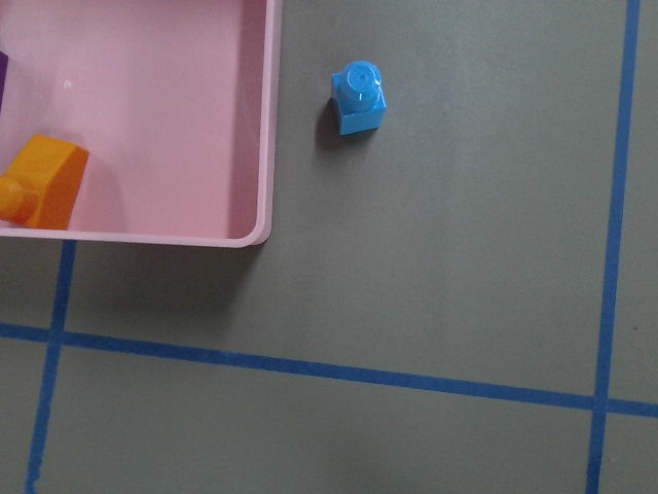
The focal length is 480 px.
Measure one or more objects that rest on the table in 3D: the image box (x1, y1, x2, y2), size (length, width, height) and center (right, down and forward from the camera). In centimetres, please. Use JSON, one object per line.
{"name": "blue plastic block", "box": [332, 61, 387, 135], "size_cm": [3.4, 3.1, 5.5], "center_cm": [2.0, -9.9, 32.7]}

